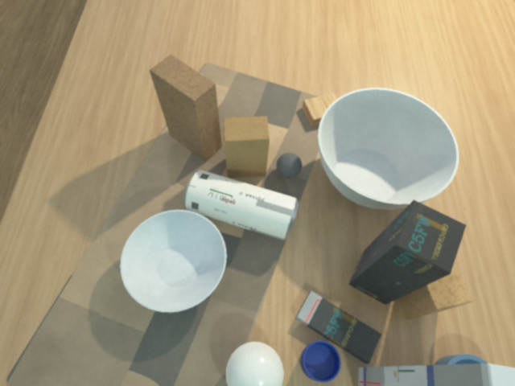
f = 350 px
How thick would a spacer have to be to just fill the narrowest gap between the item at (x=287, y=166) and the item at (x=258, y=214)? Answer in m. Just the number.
0.035
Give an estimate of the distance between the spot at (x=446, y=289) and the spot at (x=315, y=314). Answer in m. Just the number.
0.136
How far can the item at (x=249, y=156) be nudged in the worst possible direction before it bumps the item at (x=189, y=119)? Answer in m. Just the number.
0.016
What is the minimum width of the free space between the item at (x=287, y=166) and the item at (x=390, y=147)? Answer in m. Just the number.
0.029
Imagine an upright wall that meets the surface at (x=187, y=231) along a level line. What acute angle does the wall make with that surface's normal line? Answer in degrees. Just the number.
46
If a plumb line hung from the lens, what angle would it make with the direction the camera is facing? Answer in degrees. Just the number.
27
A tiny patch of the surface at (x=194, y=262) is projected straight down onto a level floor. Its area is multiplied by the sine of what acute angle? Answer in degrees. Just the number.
90
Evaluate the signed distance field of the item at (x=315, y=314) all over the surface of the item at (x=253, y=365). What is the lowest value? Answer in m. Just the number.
0.045
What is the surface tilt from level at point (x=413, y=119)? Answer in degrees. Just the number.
71
